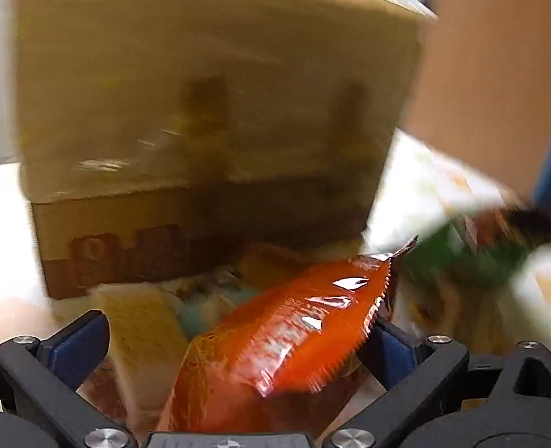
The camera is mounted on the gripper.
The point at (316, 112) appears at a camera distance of 27.8 centimeters.
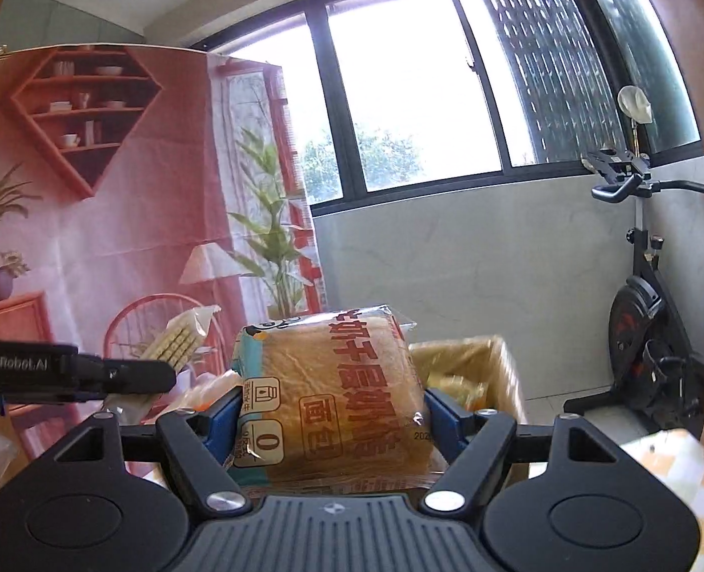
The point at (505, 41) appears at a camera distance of 147.6 centimeters.
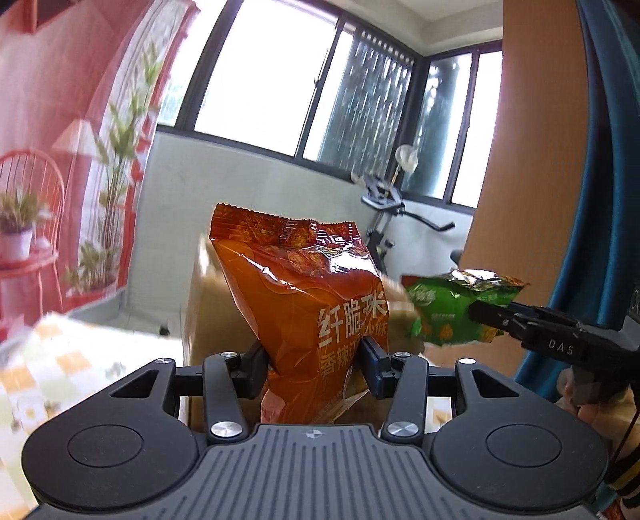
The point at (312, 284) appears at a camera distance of 11.8 centimeters.
